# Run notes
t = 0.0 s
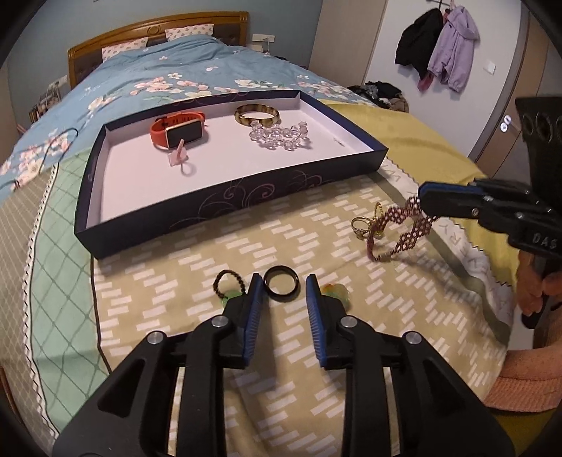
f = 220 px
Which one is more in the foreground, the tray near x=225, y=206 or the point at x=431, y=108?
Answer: The tray near x=225, y=206.
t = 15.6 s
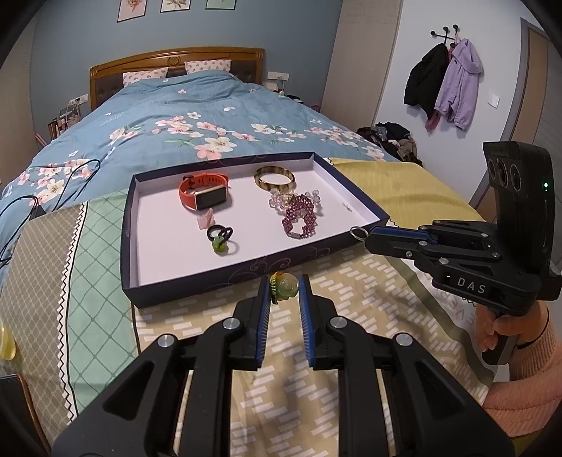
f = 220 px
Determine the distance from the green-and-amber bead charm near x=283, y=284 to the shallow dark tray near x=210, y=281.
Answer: 0.076 m.
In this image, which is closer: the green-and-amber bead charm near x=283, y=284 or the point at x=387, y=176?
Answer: The green-and-amber bead charm near x=283, y=284.
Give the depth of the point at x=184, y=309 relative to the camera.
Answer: 0.162 m.
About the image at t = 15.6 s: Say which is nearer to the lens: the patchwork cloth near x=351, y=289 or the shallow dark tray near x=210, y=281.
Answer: The shallow dark tray.
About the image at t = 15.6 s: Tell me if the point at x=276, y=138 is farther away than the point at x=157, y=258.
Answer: Yes.
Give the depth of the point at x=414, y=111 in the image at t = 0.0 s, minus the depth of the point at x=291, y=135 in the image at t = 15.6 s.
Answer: 0.544 m.
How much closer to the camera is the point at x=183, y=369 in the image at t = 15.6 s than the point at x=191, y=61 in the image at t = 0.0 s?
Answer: 0.924 m.
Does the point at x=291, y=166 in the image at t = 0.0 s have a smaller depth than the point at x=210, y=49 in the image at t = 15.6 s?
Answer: Yes.
